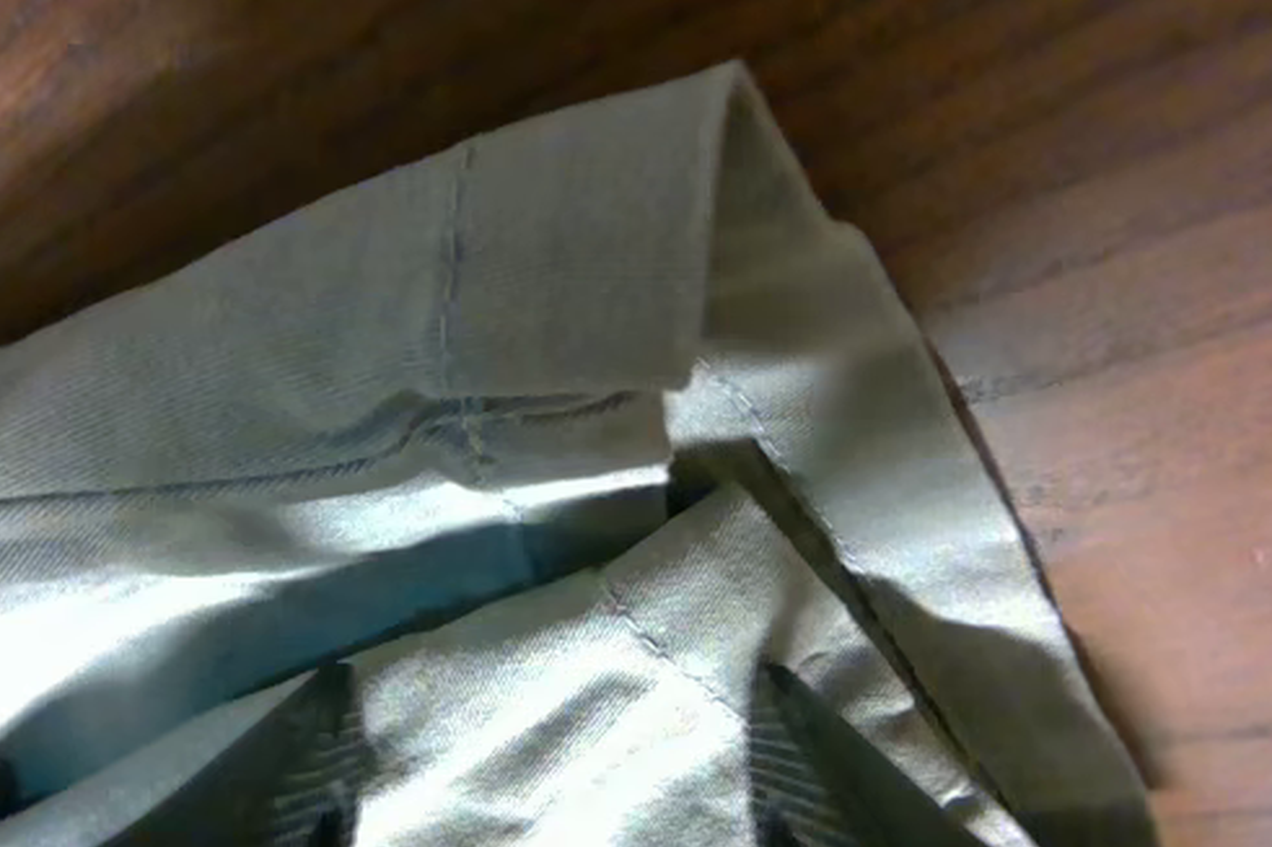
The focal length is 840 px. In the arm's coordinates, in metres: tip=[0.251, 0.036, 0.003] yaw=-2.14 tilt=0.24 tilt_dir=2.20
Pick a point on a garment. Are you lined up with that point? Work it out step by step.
Garment: pixel (687, 519)
Where the gripper would land: (561, 677)
Gap right in the image ~ 0.013 m
Gap up in the image ~ 0.024 m
Image right, in the arm's axes = (cos(yaw), sin(yaw)) = (cos(-2.14), sin(-2.14)) = (-0.539, -0.842)
Image up, in the arm's axes = (-sin(yaw), cos(yaw)) = (0.842, -0.539)
Move = gap right * image right + gap up * image up = 0.013 * (-0.539, -0.842) + 0.024 * (0.842, -0.539) = (0.013, -0.024) m
Goal = tip + move = (0.251, 0.036) + (0.013, -0.024) = (0.264, 0.012) m
Distance to move = sqrt(0.013**2 + (-0.024)**2) = 0.027 m
Lined up (within 0.02 m)? 0.027 >= 0.02, so no
